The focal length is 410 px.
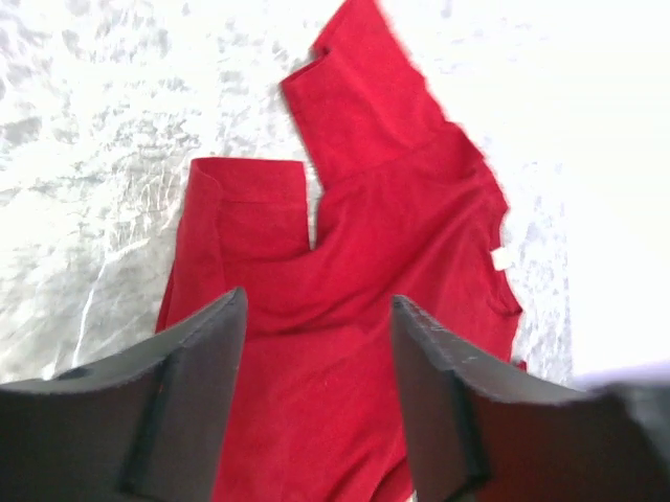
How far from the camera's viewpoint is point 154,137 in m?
0.287

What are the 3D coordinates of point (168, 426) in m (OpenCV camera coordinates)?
(-0.033, 0.035, 0.081)

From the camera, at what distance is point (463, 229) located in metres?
0.478

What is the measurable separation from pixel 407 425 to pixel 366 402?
0.297m

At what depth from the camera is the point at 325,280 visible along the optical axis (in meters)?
0.359

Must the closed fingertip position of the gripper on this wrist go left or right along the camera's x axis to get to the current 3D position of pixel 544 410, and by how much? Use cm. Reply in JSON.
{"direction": "right", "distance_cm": 2.8}

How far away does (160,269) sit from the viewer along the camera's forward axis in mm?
289

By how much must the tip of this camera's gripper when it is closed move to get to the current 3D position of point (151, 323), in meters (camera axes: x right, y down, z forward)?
(-0.121, 0.031, 0.135)

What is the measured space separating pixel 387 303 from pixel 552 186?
44.9 cm

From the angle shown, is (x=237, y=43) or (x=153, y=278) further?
(x=237, y=43)

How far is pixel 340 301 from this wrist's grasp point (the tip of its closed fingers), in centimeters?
21.5

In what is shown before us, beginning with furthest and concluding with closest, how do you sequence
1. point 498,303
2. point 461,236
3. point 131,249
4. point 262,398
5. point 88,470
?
point 498,303
point 461,236
point 262,398
point 131,249
point 88,470

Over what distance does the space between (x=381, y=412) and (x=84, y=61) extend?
14.87 inches

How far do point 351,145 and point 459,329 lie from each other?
0.253 m

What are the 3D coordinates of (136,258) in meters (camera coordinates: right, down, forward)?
(-0.135, 0.004, 0.279)

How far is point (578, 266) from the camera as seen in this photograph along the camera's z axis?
71.7 centimetres

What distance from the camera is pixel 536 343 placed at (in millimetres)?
633

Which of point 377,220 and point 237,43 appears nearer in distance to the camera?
point 237,43

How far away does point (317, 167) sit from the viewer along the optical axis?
0.371m

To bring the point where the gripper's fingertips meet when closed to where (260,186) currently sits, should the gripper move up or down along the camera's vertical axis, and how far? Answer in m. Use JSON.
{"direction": "up", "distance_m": 0.072}

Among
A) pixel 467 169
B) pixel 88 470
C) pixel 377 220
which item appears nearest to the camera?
pixel 88 470

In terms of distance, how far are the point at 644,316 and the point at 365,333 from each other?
546 millimetres

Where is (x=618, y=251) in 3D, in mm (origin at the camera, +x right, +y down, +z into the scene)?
(471, -4, 671)

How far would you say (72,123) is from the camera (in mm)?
256

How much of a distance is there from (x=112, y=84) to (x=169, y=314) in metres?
0.160

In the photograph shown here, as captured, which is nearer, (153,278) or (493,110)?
(153,278)

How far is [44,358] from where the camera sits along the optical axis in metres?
0.246
